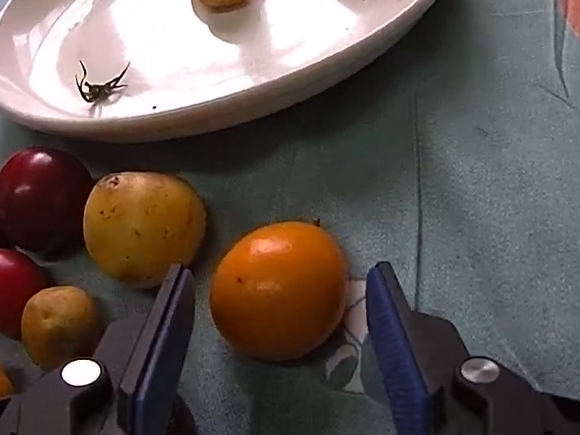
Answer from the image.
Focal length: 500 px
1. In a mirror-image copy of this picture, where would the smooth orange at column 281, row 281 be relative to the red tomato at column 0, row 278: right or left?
left
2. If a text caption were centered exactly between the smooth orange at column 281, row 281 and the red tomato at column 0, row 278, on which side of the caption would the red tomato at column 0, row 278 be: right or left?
left
